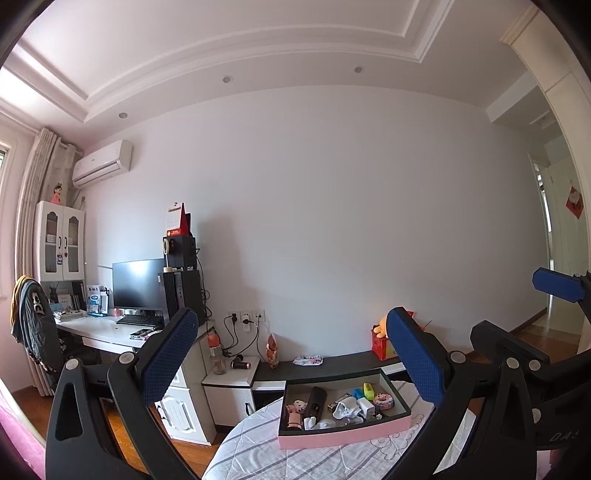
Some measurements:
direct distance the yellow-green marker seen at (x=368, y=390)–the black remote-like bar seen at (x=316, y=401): 14 cm
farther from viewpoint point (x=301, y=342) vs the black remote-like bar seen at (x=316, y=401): Point (x=301, y=342)
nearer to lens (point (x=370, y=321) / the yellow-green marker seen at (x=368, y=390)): The yellow-green marker seen at (x=368, y=390)
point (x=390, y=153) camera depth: 161 cm
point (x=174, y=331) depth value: 9 cm
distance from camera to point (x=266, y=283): 152 cm
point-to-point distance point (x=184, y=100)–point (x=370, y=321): 242 cm
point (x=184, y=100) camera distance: 162 cm
